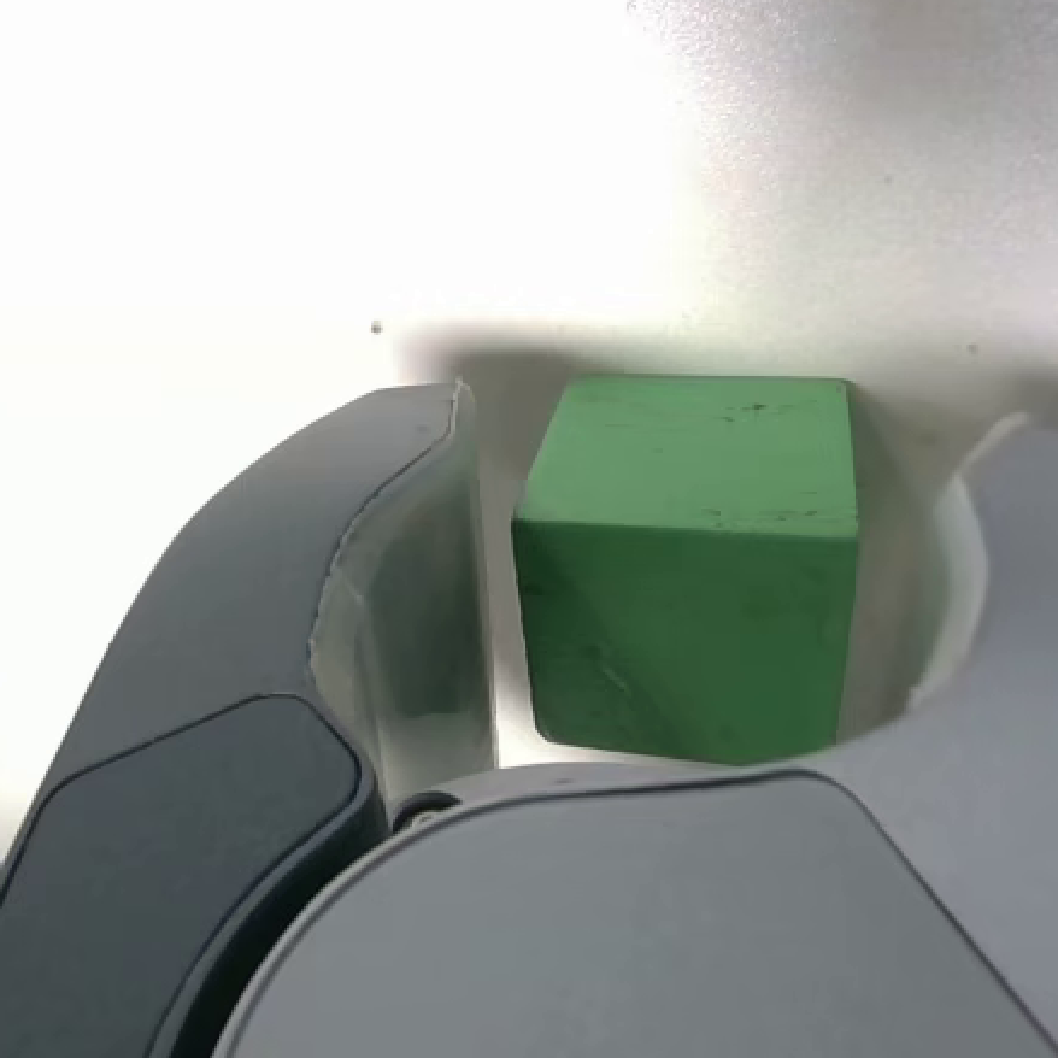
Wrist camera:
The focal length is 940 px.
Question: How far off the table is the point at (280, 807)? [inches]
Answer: Its height is 3.6 in.

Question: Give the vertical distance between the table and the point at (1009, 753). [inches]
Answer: Its height is 3.2 in.

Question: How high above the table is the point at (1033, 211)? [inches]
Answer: It's 0.0 in up.

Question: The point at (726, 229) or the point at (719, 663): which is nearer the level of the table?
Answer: The point at (726, 229) is lower.

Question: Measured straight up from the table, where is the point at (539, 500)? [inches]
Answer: It's 1.4 in up.

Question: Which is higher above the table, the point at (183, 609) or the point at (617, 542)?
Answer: The point at (183, 609) is higher.

